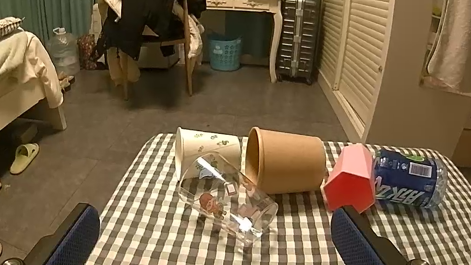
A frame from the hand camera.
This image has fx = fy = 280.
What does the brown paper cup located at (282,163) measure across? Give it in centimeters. 7.6 centimeters
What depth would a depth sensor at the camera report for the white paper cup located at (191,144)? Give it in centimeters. 36.3 centimeters
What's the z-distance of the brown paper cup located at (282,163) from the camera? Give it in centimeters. 32.6 centimeters
